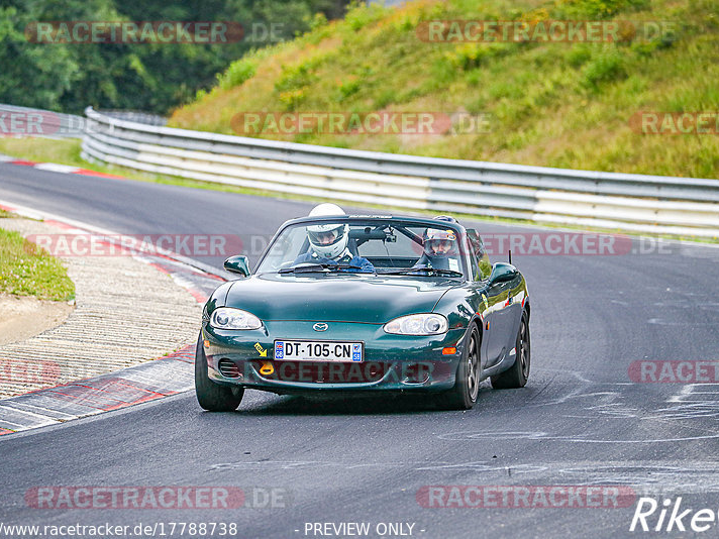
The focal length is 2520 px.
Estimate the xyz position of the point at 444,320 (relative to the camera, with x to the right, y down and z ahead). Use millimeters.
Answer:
(585, 350, 17297)

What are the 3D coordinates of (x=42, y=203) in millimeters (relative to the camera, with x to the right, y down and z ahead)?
(-5634, -1177, 44906)

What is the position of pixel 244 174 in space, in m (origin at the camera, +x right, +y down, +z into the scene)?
(-2.57, -2.14, 56.66)

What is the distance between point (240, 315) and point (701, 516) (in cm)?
642

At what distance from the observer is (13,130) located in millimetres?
79625

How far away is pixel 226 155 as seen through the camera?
57844 mm

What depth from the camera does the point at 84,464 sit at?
46.0ft

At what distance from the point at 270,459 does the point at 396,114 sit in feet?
177

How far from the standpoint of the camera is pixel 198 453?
14.6m

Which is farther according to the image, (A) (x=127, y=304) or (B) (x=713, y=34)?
(B) (x=713, y=34)

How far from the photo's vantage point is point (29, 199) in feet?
150

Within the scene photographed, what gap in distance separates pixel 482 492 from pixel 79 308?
14136 millimetres

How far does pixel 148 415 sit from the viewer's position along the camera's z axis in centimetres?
1745

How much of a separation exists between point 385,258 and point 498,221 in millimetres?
28807

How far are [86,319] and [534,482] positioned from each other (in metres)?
12.6

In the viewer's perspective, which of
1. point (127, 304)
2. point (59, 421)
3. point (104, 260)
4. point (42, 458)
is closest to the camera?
point (42, 458)

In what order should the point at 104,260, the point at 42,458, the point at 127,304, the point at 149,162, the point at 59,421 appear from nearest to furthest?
the point at 42,458, the point at 59,421, the point at 127,304, the point at 104,260, the point at 149,162

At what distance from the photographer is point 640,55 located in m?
65.1

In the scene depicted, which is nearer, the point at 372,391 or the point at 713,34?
the point at 372,391

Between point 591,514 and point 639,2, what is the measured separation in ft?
197

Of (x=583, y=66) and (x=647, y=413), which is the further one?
(x=583, y=66)

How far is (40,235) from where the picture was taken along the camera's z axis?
36.4m

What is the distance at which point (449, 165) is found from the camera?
51.1 m
